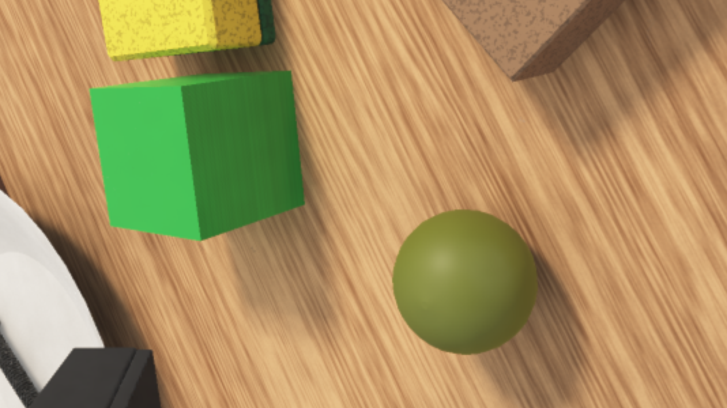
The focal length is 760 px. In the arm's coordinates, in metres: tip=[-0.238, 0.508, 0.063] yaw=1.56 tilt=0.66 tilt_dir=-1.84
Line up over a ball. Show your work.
Ball: pixel (464, 282)
Where the gripper would land if lowered straight down: (678, 218)
Gap right in the picture ~ -0.040 m
Gap up in the picture ~ -0.015 m
Picture right, in the arm's axes = (cos(yaw), sin(yaw)) = (cos(1.56), sin(1.56)) = (0.011, 1.000)
Picture up, in the arm's axes = (-sin(yaw), cos(yaw)) = (-1.000, 0.011)
Move = gap right * picture right + gap up * picture up = -0.040 * (0.011, 1.000) + (-0.015) * (-1.000, 0.011) = (0.015, -0.040) m
Target = tip + move = (-0.238, 0.508) + (0.015, -0.040) = (-0.223, 0.468) m
Distance to move = sqrt(0.015**2 + (-0.040)**2) = 0.043 m
Lined up already (within 0.02 m)? 0.043 >= 0.02, so no
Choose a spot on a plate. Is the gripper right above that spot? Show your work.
Plate: pixel (2, 283)
Where the gripper would land if lowered straight down: (678, 218)
Gap right in the picture ~ -0.350 m
Gap up in the picture ~ -0.106 m
Picture right, in the arm's axes = (cos(yaw), sin(yaw)) = (cos(1.56), sin(1.56)) = (0.011, 1.000)
Picture up, in the arm's axes = (-sin(yaw), cos(yaw)) = (-1.000, 0.011)
Move = gap right * picture right + gap up * picture up = -0.350 * (0.011, 1.000) + (-0.106) * (-1.000, 0.011) = (0.102, -0.351) m
Target = tip + move = (-0.238, 0.508) + (0.102, -0.351) = (-0.136, 0.157) m
Distance to move = sqrt(0.102**2 + (-0.351)**2) = 0.366 m
Lined up (within 0.02 m)? 0.366 >= 0.02, so no
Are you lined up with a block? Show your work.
Block: pixel (199, 151)
Where the gripper would land if lowered straight down: (678, 218)
Gap right in the picture ~ -0.129 m
Gap up in the picture ~ 0.008 m
Picture right, in the arm's axes = (cos(yaw), sin(yaw)) = (cos(1.56), sin(1.56)) = (0.011, 1.000)
Picture up, in the arm's axes = (-sin(yaw), cos(yaw)) = (-1.000, 0.011)
Move = gap right * picture right + gap up * picture up = -0.129 * (0.011, 1.000) + 0.008 * (-1.000, 0.011) = (-0.009, -0.129) m
Target = tip + move = (-0.238, 0.508) + (-0.009, -0.129) = (-0.247, 0.379) m
Distance to move = sqrt((-0.009)**2 + (-0.129)**2) = 0.129 m
Lined up (within 0.02 m)? 0.129 >= 0.02, so no
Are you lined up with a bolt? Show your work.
Bolt: pixel (3, 357)
Where the gripper would land if lowered straight down: (678, 218)
Gap right in the picture ~ -0.339 m
Gap up in the picture ~ -0.143 m
Picture right, in the arm's axes = (cos(yaw), sin(yaw)) = (cos(1.56), sin(1.56)) = (0.011, 1.000)
Picture up, in the arm's axes = (-sin(yaw), cos(yaw)) = (-1.000, 0.011)
Move = gap right * picture right + gap up * picture up = -0.339 * (0.011, 1.000) + (-0.143) * (-1.000, 0.011) = (0.139, -0.341) m
Target = tip + move = (-0.238, 0.508) + (0.139, -0.341) = (-0.099, 0.167) m
Distance to move = sqrt(0.139**2 + (-0.341)**2) = 0.368 m
Lined up (within 0.02 m)? 0.368 >= 0.02, so no
